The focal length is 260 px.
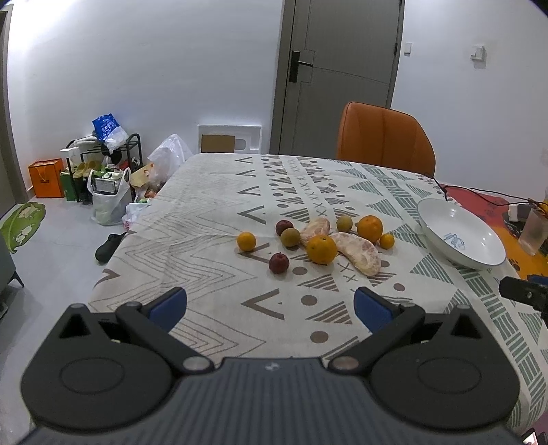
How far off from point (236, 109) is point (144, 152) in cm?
78.2

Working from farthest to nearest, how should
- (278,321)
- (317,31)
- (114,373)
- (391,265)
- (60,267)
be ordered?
(317,31) → (60,267) → (391,265) → (278,321) → (114,373)

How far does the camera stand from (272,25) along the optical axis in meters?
1.298

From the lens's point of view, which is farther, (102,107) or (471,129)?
(102,107)

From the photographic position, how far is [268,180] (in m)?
0.510

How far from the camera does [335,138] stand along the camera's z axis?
1792 mm

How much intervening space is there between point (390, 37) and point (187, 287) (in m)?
2.066

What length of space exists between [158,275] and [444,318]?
0.923 ft

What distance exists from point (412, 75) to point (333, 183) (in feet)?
4.848

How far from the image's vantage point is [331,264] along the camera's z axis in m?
0.325

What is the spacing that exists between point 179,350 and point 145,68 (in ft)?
6.422

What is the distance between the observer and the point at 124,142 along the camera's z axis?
1.528 metres

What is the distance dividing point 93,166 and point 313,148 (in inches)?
67.86

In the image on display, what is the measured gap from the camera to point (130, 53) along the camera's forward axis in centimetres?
128.4

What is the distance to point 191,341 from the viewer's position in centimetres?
21.1

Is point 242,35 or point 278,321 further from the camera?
point 242,35

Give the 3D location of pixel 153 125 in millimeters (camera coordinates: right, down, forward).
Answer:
(-874, -760, 1623)

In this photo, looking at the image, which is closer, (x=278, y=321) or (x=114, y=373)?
(x=114, y=373)

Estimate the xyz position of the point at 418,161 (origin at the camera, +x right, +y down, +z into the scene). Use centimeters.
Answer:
(60.4, -27.5, 89.9)

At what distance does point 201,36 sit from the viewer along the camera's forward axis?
130.3 cm

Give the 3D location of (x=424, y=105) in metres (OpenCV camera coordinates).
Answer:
(0.955, -0.775, 1.253)

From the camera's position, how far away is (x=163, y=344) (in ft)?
0.214

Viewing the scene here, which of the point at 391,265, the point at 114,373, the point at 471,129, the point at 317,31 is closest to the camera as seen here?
the point at 114,373
